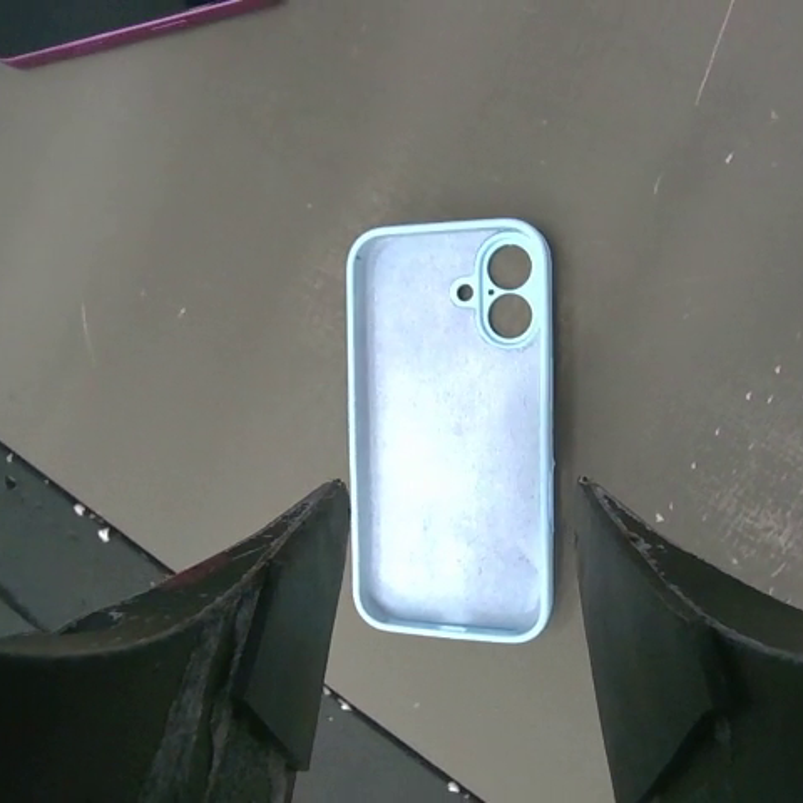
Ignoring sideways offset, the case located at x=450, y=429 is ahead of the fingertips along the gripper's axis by 7.2 cm.
